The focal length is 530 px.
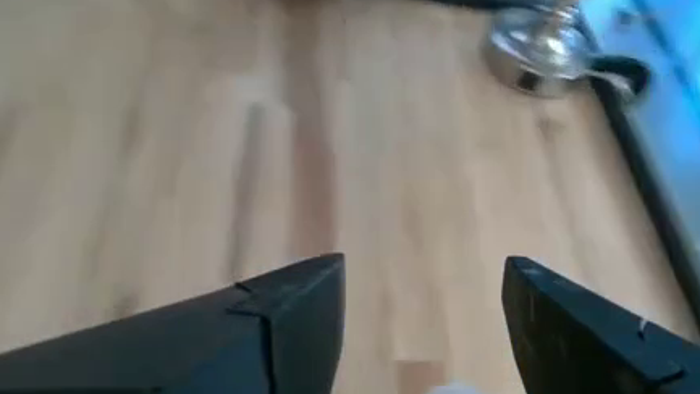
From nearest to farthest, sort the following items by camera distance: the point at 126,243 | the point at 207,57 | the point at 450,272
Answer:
the point at 126,243
the point at 450,272
the point at 207,57

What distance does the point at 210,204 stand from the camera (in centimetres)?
43.6

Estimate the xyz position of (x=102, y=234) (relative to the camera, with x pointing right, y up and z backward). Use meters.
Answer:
(-0.185, -0.028, -0.405)

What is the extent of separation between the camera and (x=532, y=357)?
89 millimetres

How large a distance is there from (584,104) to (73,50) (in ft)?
1.79

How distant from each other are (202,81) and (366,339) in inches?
11.57

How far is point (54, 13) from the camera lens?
53.3 cm

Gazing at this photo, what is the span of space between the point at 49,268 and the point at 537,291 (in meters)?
0.39

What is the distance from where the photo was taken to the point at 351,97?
21.16 inches

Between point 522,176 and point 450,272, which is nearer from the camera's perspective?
point 450,272

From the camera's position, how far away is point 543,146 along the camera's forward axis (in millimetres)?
546

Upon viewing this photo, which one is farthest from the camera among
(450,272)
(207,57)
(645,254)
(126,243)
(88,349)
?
(207,57)

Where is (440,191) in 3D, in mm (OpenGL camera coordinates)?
(85, 5, -486)

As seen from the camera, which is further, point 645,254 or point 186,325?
point 645,254

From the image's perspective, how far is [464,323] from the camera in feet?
1.35

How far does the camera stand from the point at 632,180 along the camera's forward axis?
540mm

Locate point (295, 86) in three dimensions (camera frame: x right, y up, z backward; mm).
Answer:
(-55, 112, -533)

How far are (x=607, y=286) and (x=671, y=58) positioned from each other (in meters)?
2.21

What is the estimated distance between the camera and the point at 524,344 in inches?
3.68

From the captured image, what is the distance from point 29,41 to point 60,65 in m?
0.04

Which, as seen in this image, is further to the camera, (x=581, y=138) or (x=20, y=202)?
(x=581, y=138)

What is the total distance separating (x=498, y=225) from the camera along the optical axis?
1.556 ft

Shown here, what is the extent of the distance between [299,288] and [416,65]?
1.753 ft
